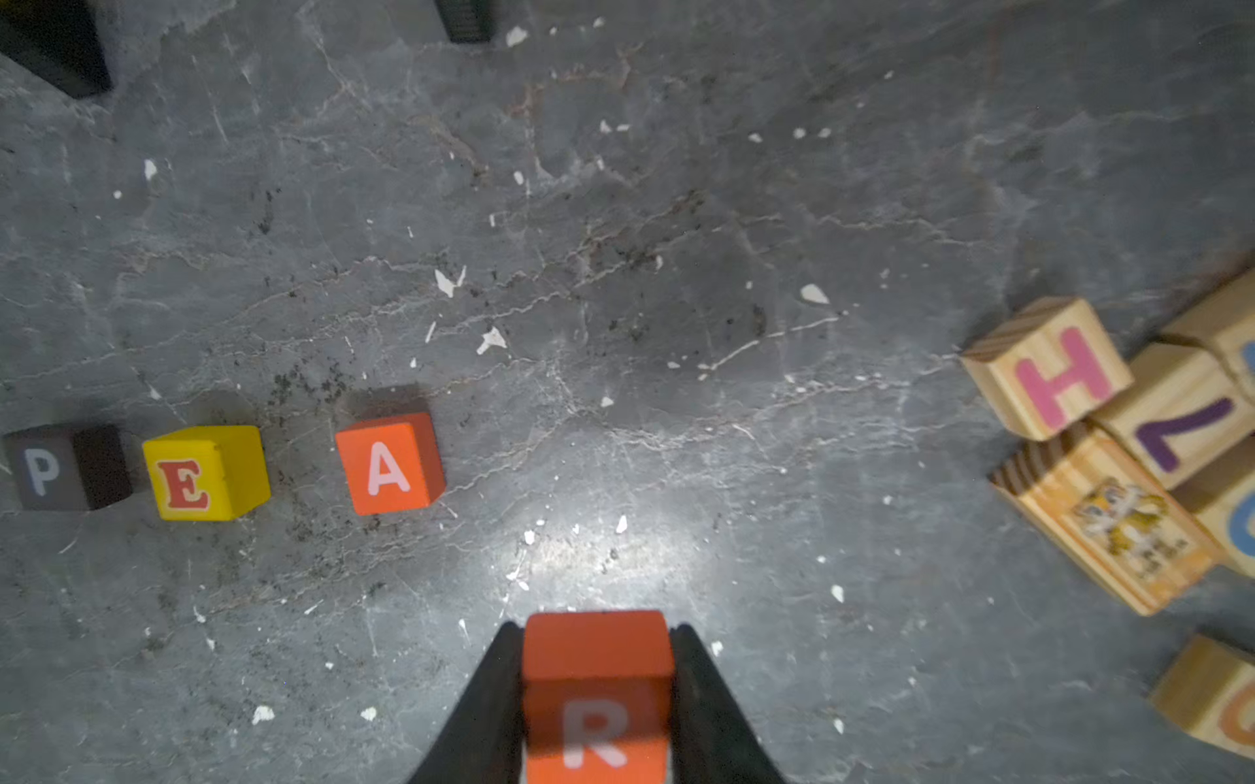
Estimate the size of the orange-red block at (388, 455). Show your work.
Actual size ≈ 3.2 cm
Endpoints: (381, 419), (401, 510)
Apparent size = √((401 − 381)² + (510 − 419)²) = 93 px
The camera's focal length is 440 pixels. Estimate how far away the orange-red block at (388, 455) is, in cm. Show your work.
Distance from the camera = focal length × actual size / apparent size = 440 × 3.2 / 93 = 15.1 cm
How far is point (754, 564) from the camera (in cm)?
16.7
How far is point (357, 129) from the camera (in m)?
0.147
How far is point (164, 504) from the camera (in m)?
0.161
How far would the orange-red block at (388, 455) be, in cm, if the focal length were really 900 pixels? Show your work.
Distance from the camera = focal length × actual size / apparent size = 900 × 3.2 / 93 = 31.0 cm
